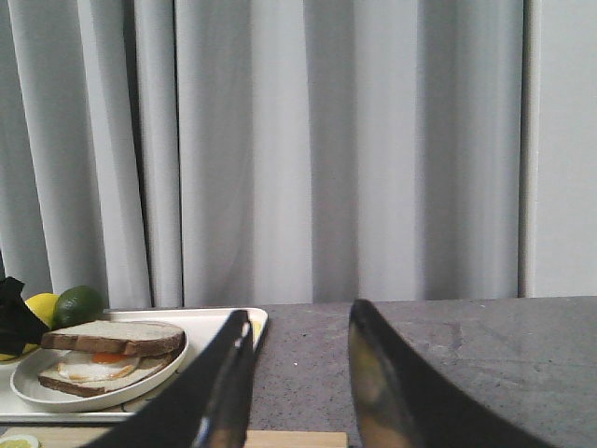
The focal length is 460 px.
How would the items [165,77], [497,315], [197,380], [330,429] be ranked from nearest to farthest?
[197,380], [330,429], [497,315], [165,77]

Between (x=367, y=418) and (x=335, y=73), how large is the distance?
673 mm

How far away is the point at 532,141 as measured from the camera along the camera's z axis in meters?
0.682

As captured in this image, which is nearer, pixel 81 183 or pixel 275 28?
pixel 275 28

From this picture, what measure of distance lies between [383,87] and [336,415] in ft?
1.561

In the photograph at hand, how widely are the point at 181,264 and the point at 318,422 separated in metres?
0.407

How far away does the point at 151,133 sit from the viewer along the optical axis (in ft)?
2.389

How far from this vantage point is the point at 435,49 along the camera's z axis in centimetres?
68.9

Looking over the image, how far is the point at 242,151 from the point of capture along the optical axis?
765 mm

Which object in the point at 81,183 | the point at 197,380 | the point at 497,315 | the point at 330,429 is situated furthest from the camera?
the point at 81,183

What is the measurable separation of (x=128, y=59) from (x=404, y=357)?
75.9cm

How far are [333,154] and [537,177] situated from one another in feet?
0.998

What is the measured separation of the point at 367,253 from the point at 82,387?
1.504 ft

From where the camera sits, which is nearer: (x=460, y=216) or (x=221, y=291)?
(x=460, y=216)

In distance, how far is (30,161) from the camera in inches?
30.96

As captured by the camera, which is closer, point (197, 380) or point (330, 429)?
point (197, 380)

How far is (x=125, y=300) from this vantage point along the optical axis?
78.6 centimetres

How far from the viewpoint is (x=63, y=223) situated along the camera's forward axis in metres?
0.784

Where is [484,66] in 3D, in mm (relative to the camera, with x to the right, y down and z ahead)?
(281, -218, 689)

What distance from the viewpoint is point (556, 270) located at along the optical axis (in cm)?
70.4

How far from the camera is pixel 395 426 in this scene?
0.214ft

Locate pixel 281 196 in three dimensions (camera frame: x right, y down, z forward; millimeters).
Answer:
(-24, -28, 758)

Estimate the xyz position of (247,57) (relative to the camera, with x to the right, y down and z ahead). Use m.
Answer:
(-0.075, -0.245, 0.725)
